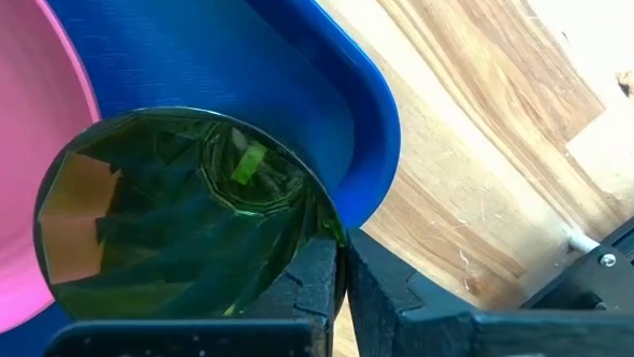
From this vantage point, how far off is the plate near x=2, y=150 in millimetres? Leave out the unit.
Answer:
188
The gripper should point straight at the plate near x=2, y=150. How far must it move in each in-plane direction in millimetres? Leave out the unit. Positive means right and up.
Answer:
[-178, 6]
